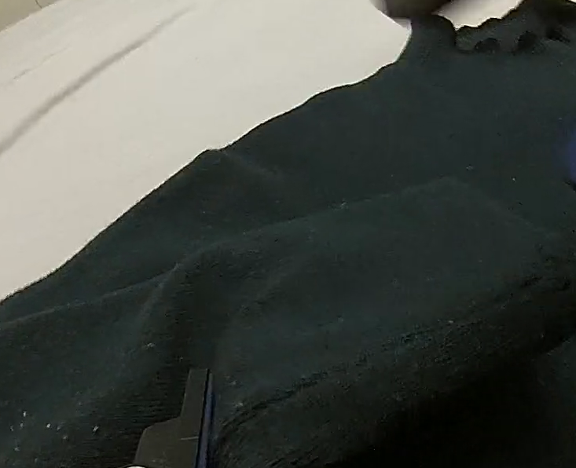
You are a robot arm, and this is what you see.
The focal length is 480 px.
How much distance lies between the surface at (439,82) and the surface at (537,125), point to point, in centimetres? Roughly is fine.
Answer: 6 cm
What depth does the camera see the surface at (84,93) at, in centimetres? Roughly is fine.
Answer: 42 cm
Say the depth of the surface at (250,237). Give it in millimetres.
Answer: 174 mm
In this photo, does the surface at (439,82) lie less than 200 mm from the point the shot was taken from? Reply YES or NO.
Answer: NO
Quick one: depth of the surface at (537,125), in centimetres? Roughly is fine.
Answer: 19 cm
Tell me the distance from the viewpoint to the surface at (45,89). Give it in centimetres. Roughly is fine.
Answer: 48 cm
